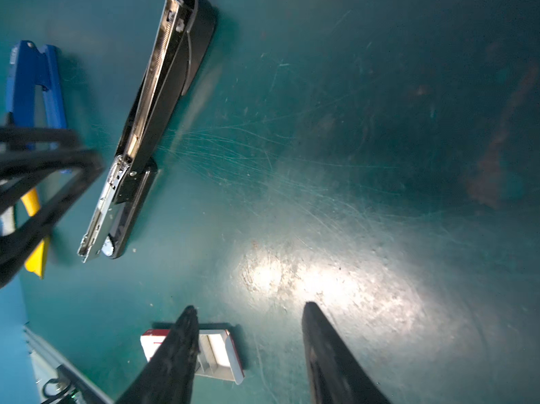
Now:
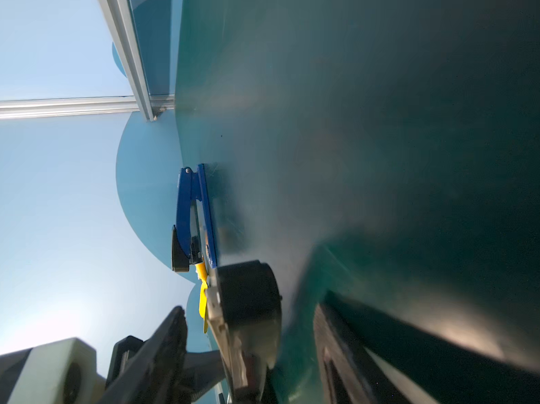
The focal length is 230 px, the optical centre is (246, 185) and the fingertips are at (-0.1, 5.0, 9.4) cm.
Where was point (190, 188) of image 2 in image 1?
[35, 69]
